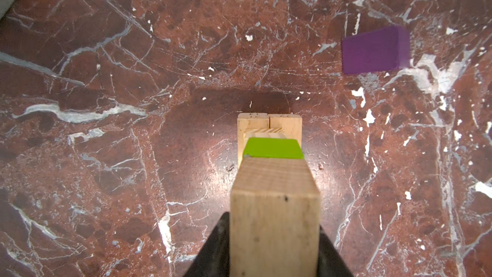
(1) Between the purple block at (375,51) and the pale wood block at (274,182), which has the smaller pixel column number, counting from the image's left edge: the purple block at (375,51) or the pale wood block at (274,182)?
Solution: the pale wood block
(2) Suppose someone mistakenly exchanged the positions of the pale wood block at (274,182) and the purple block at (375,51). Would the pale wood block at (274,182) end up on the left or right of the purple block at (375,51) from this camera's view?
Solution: right
